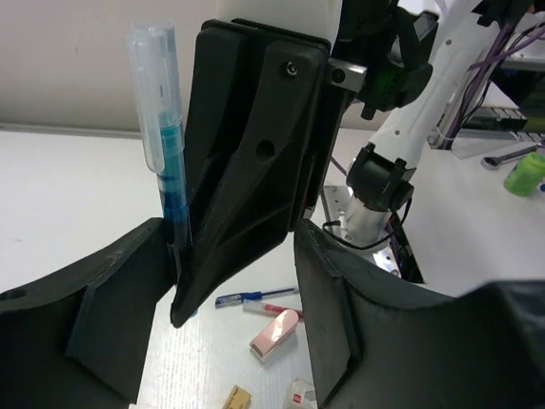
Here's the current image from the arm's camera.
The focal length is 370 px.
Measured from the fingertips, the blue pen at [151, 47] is 0.08 meters away.
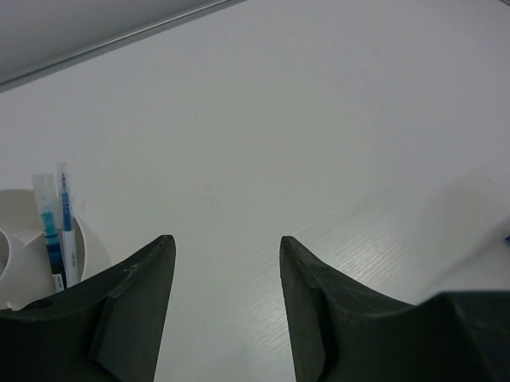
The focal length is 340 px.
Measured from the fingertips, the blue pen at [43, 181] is 0.18 meters away.
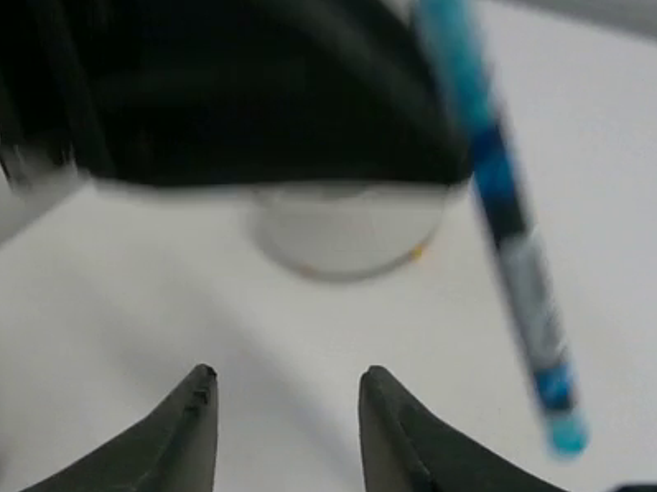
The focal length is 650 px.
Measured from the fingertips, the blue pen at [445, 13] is 0.08 meters away.
